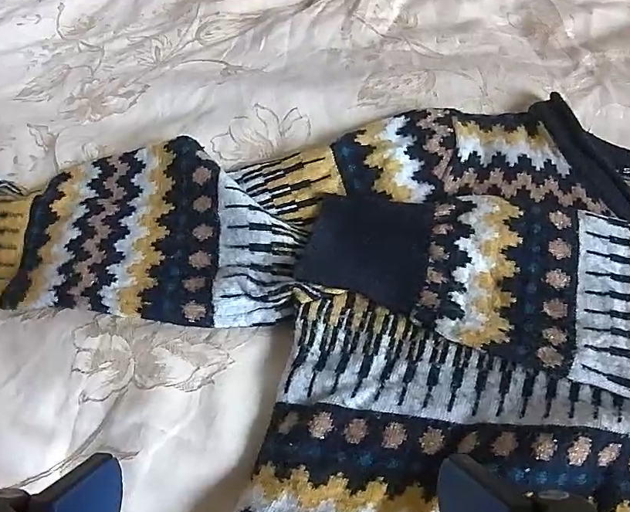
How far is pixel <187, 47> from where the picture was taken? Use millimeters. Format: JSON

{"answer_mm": 465}

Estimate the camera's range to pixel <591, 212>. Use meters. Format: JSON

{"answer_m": 0.297}

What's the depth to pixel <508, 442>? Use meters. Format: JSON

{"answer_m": 0.230}

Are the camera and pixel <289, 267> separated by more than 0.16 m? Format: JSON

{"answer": true}

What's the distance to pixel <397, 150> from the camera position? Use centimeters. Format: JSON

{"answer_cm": 34.6}

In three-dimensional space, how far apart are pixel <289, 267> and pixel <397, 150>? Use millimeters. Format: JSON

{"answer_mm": 103}

